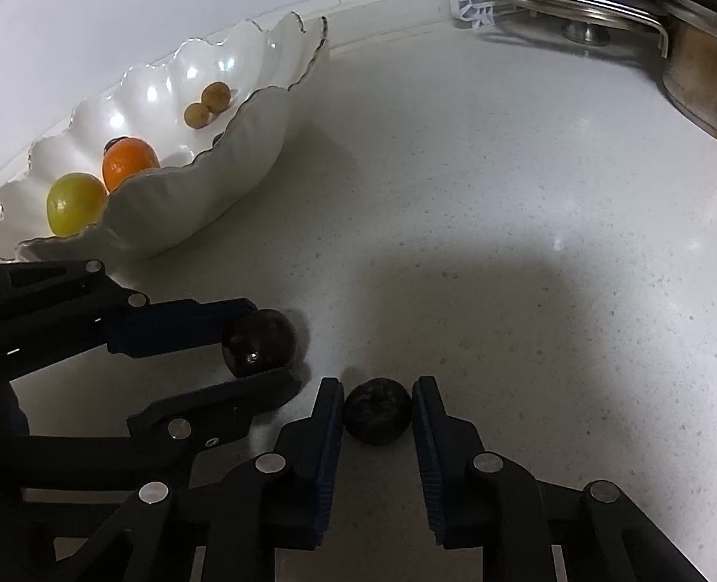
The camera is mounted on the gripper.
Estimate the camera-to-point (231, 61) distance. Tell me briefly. About 11.5 inches from the camera.
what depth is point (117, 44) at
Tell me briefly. About 11.4 inches.
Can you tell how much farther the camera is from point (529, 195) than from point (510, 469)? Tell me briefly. By about 4.1 inches.
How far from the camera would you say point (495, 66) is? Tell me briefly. The depth is 11.0 inches.
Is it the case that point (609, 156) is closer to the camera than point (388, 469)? no
